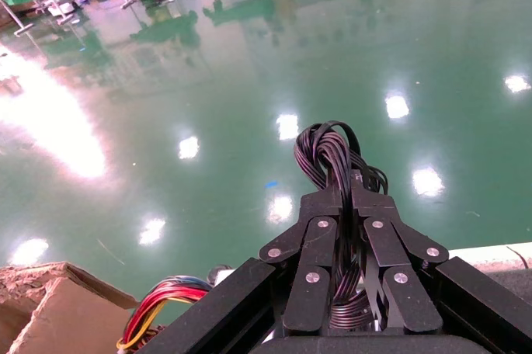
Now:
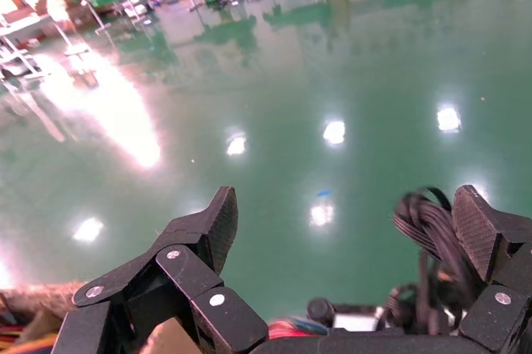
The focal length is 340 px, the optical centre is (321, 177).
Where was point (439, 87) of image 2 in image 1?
[385, 76]
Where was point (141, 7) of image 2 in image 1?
[67, 5]
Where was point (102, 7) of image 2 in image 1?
[20, 6]
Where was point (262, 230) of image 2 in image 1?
[214, 229]
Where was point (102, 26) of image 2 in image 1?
[22, 26]
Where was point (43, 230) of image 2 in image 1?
out of view
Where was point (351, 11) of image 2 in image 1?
[295, 4]
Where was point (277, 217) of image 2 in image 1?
[229, 214]
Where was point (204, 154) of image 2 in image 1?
[149, 156]
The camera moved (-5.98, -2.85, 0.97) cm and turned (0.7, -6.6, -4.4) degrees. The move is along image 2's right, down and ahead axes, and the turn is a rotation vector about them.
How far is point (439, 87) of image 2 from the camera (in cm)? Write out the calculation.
Match in image 1: (385, 76)
Lens distortion: small
With the camera's turn undone = (385, 76) rotated by (-0.7, 6.6, 4.4) degrees = (434, 84)
Shift in x = 434 - 439 = -5 px, too small to triangulate
Depth by eye ≈ 260.3 cm
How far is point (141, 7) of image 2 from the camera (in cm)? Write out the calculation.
Match in image 1: (67, 5)
Lens distortion: small
With the camera's turn undone = (67, 5) rotated by (-0.7, 6.6, 4.4) degrees = (137, 6)
Shift in x = 137 - 141 = -4 px, too small to triangulate
Depth by eye ≈ 732.4 cm
